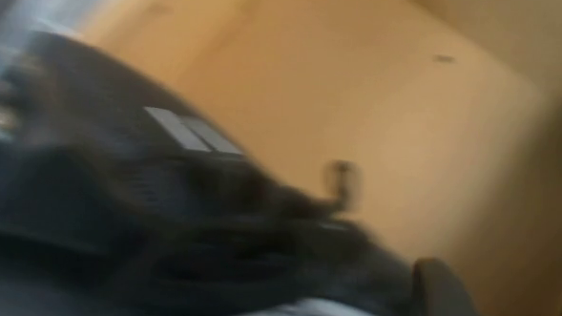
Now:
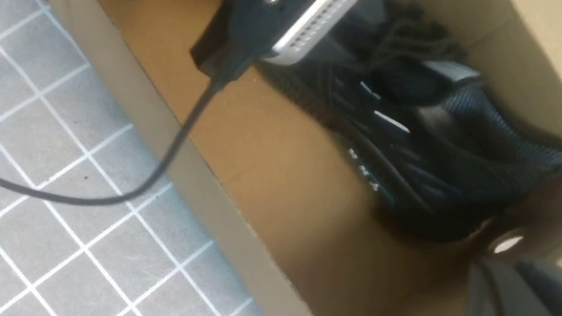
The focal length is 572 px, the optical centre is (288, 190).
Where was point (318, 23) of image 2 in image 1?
moved
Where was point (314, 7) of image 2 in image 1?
moved
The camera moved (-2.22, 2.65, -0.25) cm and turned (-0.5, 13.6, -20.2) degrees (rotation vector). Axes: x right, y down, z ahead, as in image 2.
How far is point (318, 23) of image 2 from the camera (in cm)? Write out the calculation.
Same point in image 1: it moved, so can't triangulate
Estimated depth ≈ 20.5 cm
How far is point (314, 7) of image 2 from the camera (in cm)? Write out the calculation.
Same point in image 1: it moved, so can't triangulate
Estimated depth ≈ 19.8 cm
